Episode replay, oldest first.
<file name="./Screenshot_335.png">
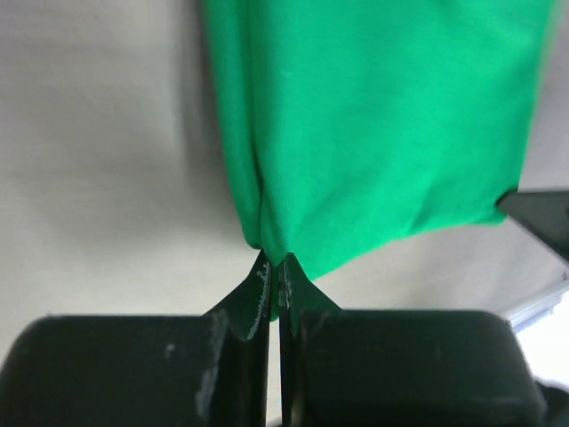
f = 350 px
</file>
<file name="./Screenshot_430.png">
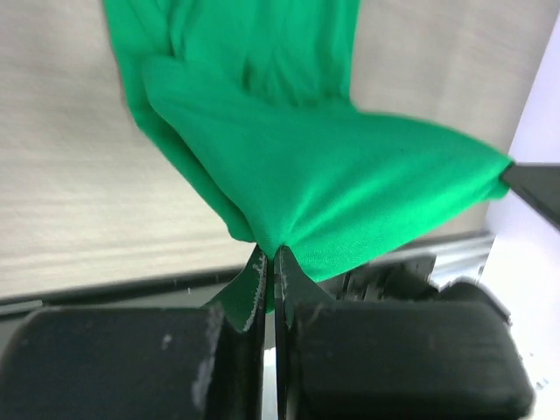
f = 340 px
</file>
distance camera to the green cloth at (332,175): 0.18m
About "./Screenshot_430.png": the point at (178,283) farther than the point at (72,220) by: 0.07m
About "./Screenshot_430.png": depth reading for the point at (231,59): 0.27m
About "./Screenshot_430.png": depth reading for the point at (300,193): 0.16m
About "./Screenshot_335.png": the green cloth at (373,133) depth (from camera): 0.17m
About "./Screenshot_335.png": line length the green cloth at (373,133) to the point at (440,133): 0.05m
